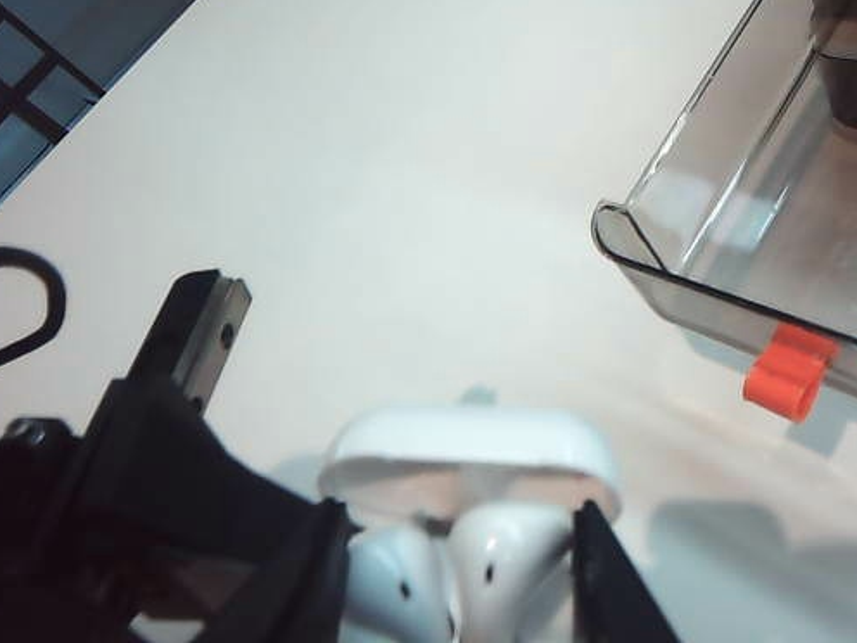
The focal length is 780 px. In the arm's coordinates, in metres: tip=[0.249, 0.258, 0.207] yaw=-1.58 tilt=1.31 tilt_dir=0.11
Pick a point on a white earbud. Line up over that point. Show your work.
White earbud: at (495, 574)
Spot straight below the gripper: (499, 558)
Error right in the image ~ -0.001 m
Error up in the image ~ -0.002 m
Image right, in the arm's axes = (cos(yaw), sin(yaw)) = (cos(-1.58), sin(-1.58)) = (-0.009, -1.000)
Image up, in the arm's axes = (-sin(yaw), cos(yaw)) = (1.000, -0.009)
Move = error right * image right + error up * image up = -0.001 * (-0.009, -1.000) + (-0.002) * (1.000, -0.009) = (-0.002, 0.001) m
Target = tip + move = (0.249, 0.258) + (-0.002, 0.001) = (0.247, 0.259) m
Length of the move = sqrt((-0.002)**2 + 0.001**2) = 0.002 m
Lined up to begin with (within 0.02 m)? 0.002 < 0.02, so yes
